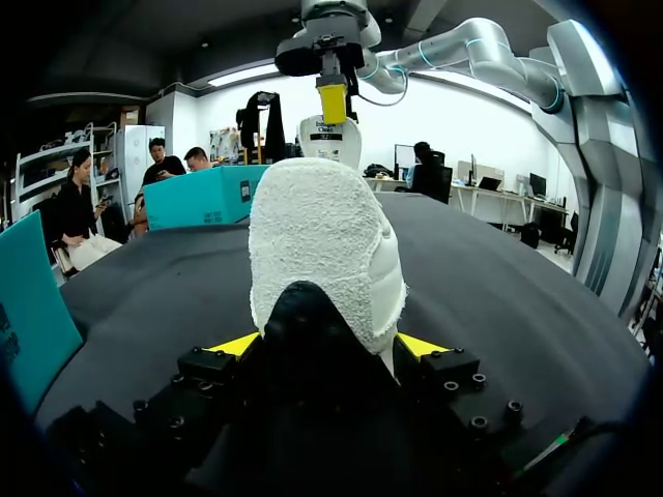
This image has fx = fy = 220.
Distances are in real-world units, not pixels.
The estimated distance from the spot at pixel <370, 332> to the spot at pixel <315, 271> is 32 millimetres.
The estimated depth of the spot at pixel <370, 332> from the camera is 81 millimetres.
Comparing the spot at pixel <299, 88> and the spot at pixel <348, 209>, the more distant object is the spot at pixel <299, 88>.
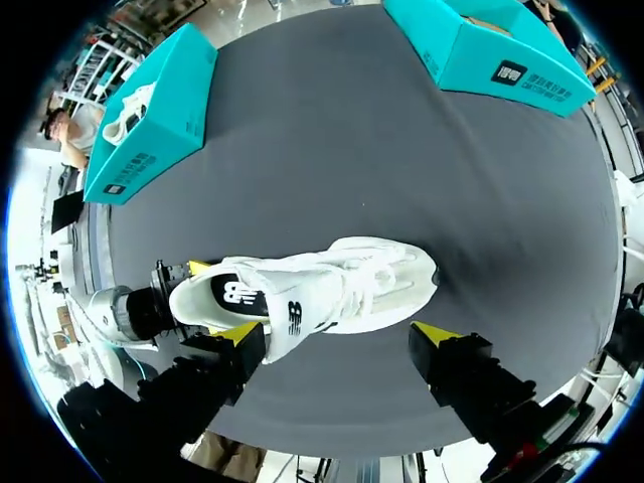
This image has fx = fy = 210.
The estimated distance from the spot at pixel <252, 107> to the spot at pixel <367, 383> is 465 millimetres.
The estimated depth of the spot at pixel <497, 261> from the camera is 230 millimetres.
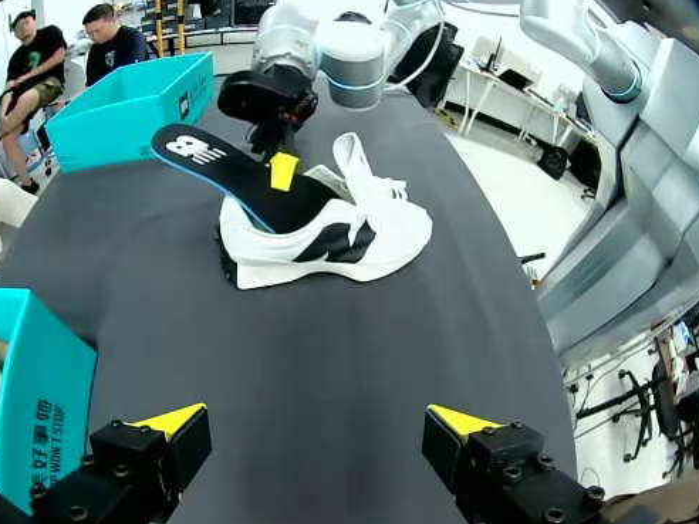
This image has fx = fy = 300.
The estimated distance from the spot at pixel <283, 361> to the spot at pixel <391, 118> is 713 millimetres.
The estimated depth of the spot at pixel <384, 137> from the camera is 675 millimetres.
